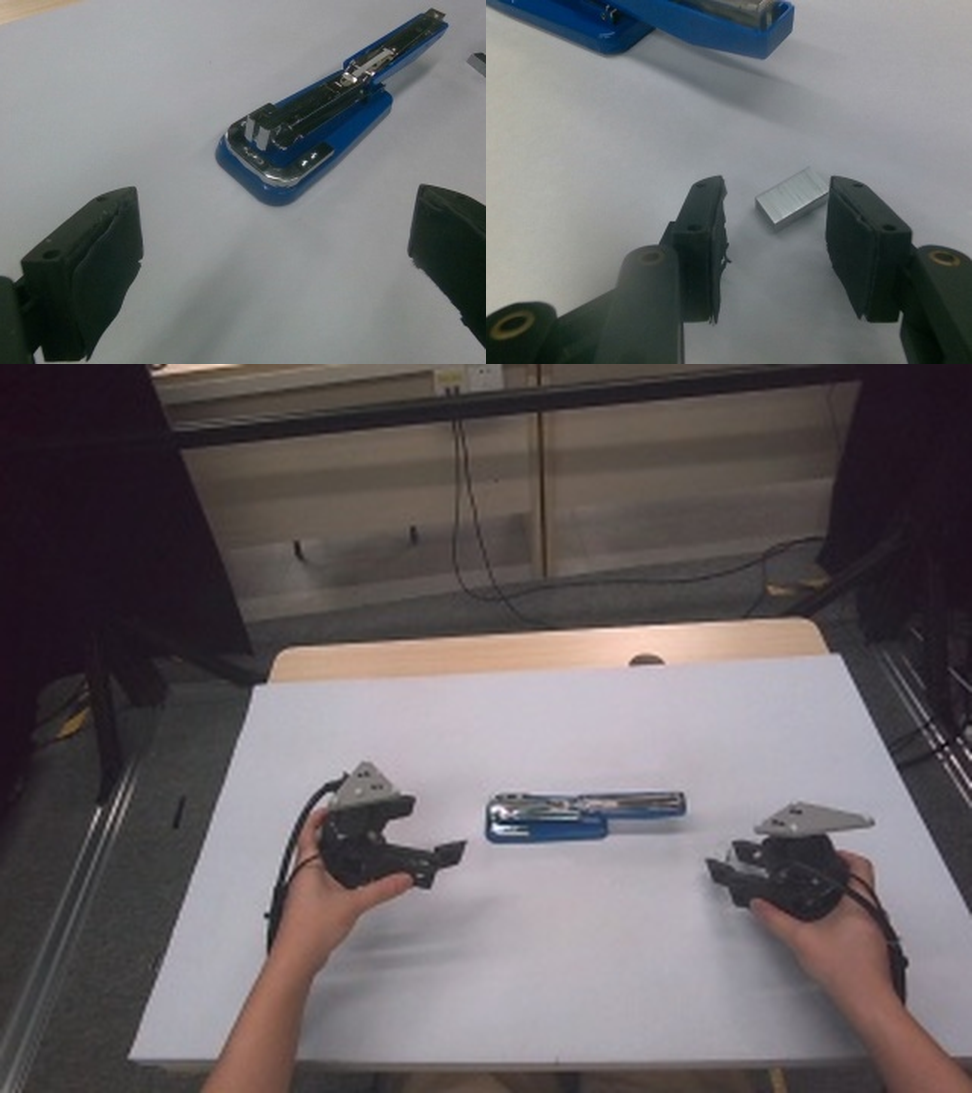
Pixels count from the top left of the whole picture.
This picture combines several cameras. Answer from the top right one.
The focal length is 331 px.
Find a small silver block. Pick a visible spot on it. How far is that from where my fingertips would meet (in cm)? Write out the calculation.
Where the fingertips would meet: pixel (773, 200), depth ≈ 11.2 cm
Small silver block: pixel (790, 199), depth ≈ 11.9 cm
Forward = object depth − fingertip depth = 11.9 − 11.2 = 0.7 cm
Right of the fingertips ≈ 0.7 cm
Down from the fingertips ≈ 0.0 cm
Distance = √(forward² + right² + down²) = √(0.7² + 0.7² + 0.0²) = 1.0 cm
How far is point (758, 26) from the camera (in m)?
0.121
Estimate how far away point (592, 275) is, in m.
0.111
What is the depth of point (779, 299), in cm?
10.5
